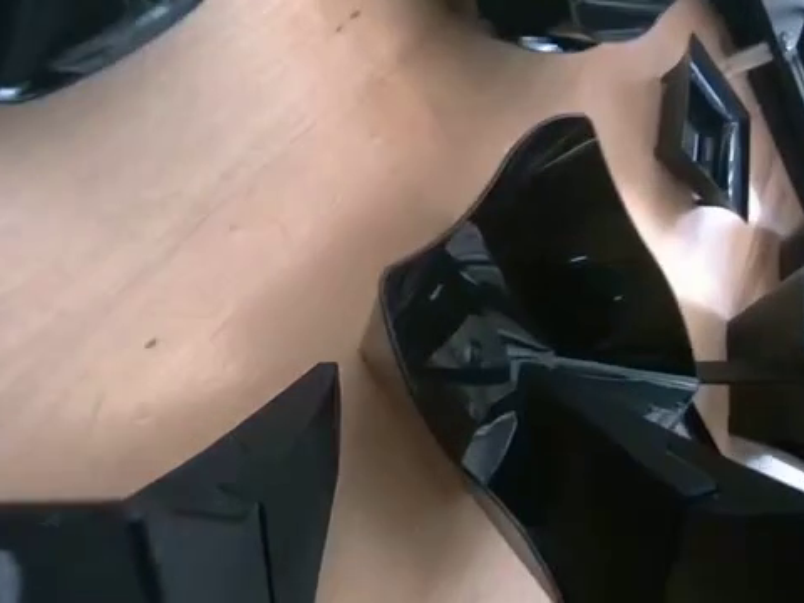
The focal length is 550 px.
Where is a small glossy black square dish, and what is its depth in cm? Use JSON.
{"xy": [702, 143], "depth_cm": 23.8}
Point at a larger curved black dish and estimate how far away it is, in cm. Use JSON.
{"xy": [10, 47], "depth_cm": 7.3}
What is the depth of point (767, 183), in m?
0.315
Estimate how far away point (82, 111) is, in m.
0.099
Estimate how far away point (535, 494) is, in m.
0.095
